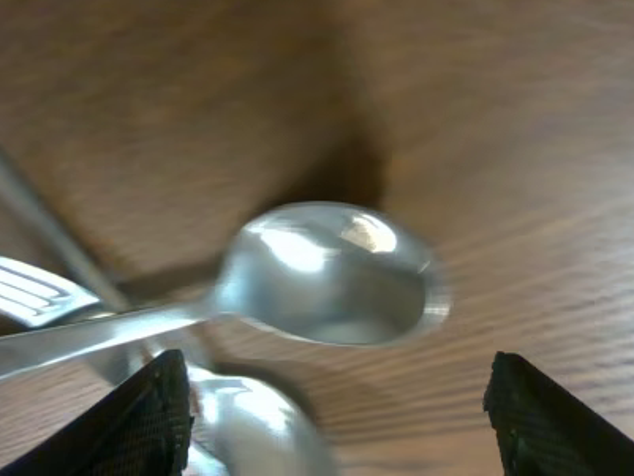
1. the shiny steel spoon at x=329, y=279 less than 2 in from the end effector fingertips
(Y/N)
Y
